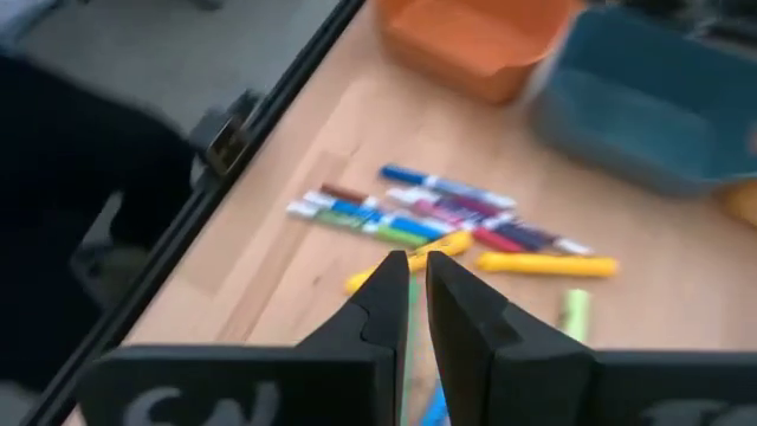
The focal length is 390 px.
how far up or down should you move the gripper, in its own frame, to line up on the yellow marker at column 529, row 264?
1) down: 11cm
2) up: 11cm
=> 1)
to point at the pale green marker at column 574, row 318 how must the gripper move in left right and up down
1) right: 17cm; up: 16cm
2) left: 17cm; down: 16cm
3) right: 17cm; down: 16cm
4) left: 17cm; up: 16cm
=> 3)
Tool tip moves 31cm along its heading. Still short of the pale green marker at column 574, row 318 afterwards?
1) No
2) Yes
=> 1)
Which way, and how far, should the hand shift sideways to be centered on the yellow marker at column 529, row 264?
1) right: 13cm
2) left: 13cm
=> 1)
